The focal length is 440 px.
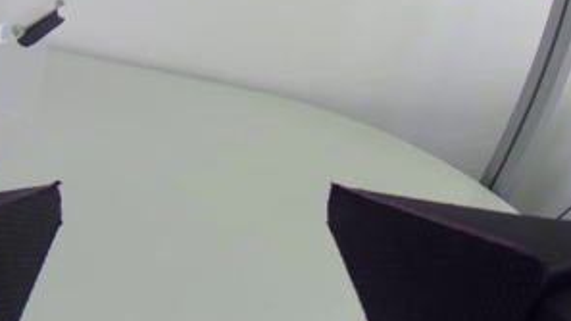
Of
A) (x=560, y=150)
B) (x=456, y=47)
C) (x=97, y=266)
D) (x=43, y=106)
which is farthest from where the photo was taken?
(x=560, y=150)

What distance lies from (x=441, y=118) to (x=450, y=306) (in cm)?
91.3

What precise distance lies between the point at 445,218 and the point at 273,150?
55.6cm

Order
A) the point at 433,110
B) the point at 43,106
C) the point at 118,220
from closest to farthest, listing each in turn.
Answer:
the point at 118,220
the point at 43,106
the point at 433,110

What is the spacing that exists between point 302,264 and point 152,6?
0.53 meters

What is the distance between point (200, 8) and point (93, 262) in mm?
523

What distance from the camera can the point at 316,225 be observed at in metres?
0.50

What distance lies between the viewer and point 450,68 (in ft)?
2.81

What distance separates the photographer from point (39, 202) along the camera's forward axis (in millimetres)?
83

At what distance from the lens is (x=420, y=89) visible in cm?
87.3

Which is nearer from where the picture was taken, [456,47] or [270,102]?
[270,102]

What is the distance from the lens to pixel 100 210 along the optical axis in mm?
409

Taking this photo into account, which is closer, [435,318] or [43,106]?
[435,318]

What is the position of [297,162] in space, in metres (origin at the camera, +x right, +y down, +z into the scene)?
(0.016, 0.003, 0.613)

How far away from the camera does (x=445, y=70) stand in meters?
0.86

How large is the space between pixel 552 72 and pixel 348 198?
2.255 ft

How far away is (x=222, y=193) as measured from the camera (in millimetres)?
500

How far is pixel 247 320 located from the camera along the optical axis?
0.36 meters

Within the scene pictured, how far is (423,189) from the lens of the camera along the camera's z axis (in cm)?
65.1

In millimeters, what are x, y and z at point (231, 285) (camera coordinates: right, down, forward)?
(-45, 114, 386)

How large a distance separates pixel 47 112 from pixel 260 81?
0.41 metres

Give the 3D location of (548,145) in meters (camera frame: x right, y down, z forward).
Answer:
(0.709, -0.007, 1.019)

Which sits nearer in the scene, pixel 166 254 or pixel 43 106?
pixel 166 254
